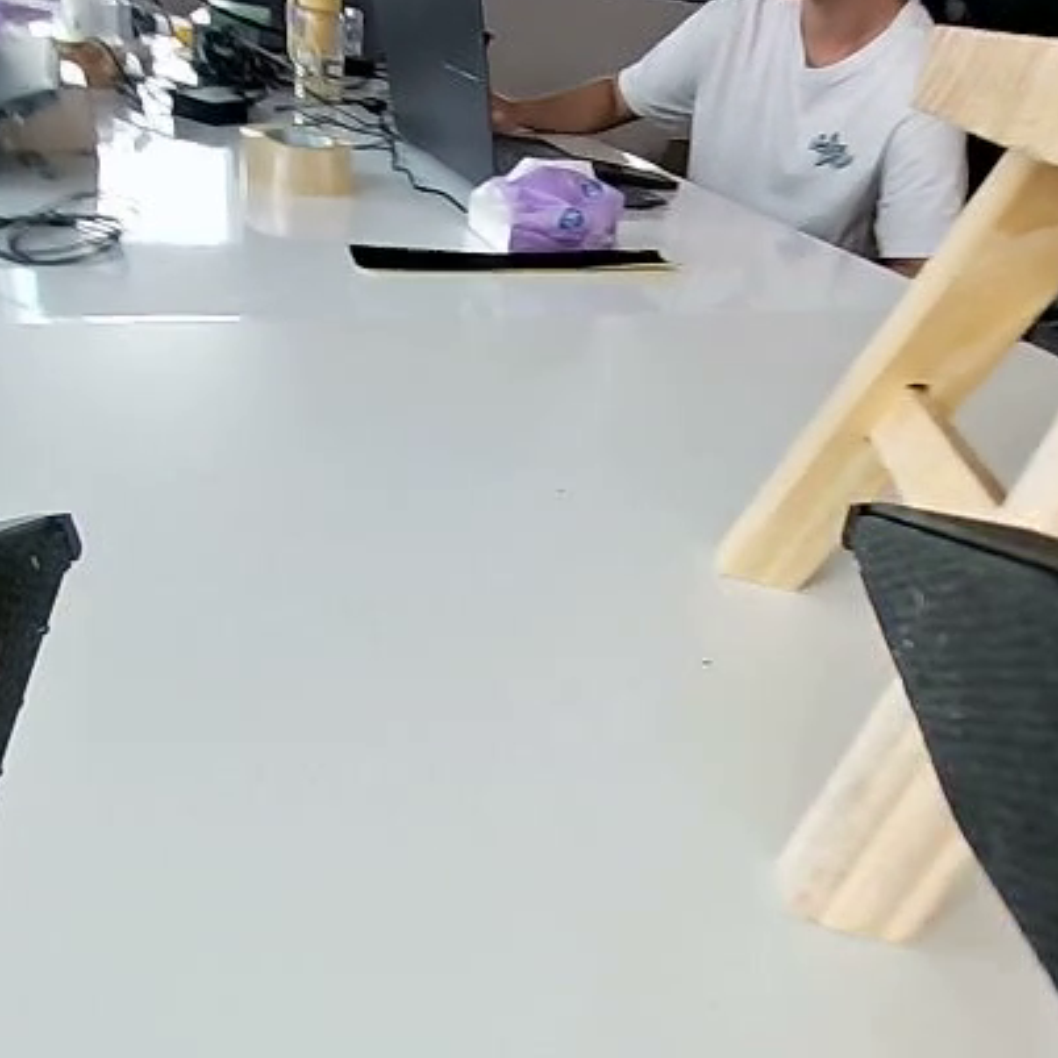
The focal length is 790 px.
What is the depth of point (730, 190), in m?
1.166
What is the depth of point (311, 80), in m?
1.178
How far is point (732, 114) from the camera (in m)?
1.136
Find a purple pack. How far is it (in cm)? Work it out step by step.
Pixel: (546, 209)
Endpoints: (467, 205), (622, 205)
Size in the image = 622 − 467 = 155 px
Real size ≈ 14.5 cm
Distance = focal length × real size ÷ size in the image = 790 × 14.5 ÷ 155 = 73.9 cm
